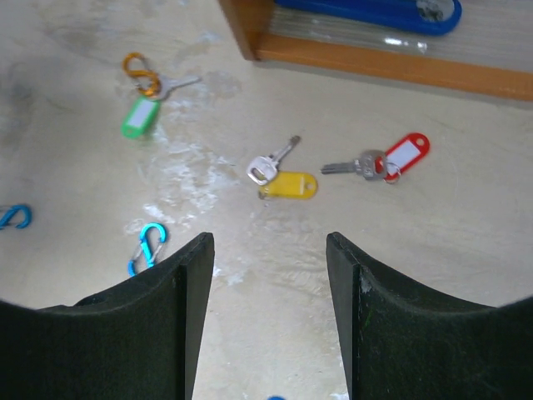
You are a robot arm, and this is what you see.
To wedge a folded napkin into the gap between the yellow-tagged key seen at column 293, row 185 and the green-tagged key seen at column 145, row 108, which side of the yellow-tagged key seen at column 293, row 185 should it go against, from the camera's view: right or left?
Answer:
Left
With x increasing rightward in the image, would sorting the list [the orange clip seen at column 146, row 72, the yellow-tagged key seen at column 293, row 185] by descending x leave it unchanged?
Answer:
No
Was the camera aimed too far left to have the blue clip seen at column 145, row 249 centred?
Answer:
No
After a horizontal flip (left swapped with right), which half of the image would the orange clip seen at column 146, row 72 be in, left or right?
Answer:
Right
